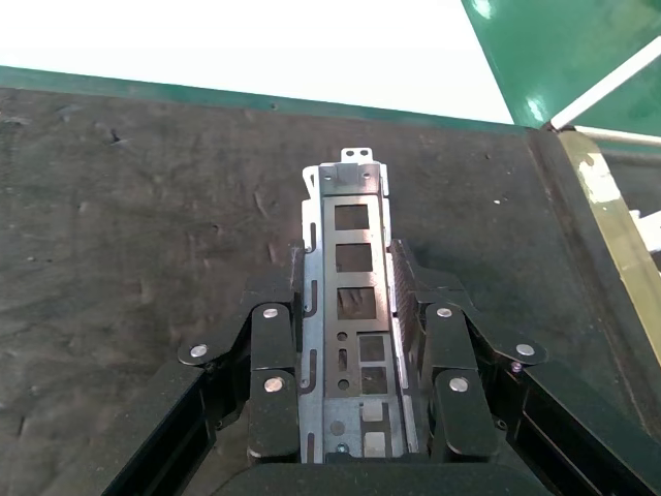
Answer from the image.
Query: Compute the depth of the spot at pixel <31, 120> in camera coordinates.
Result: 16.9 centimetres.
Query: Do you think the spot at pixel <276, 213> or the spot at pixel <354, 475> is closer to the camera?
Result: The spot at pixel <354, 475>.
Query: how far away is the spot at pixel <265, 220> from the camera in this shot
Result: 19.6 centimetres.
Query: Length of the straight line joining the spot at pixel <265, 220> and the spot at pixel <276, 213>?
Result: 0.6 centimetres.
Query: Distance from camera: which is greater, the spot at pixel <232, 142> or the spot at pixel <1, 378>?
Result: The spot at pixel <232, 142>.
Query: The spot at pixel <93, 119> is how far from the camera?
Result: 18.1 centimetres.
